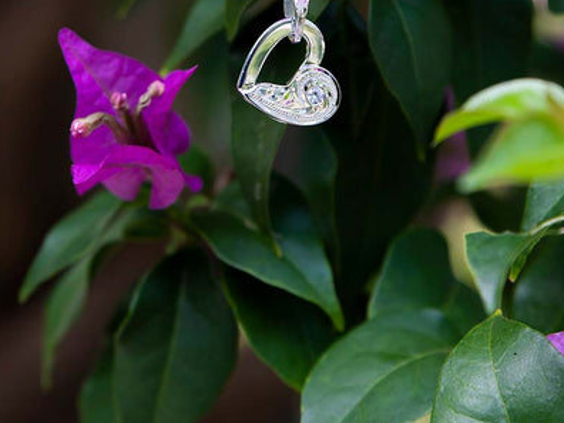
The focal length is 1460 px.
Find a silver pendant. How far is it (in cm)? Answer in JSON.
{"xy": [308, 77], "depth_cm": 23.5}
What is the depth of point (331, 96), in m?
0.23
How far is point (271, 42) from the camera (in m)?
0.24
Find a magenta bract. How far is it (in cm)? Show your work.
Pixel: (126, 124)
Edges: (70, 30), (165, 207)
Apparent size = √((165 - 70)² + (207 - 30)²) = 201 px
Actual size ≈ 3.4 cm
Distance = focal length · actual size / apparent size = 1460 · 3.4 / 201 = 24.7 cm
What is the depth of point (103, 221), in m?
0.27
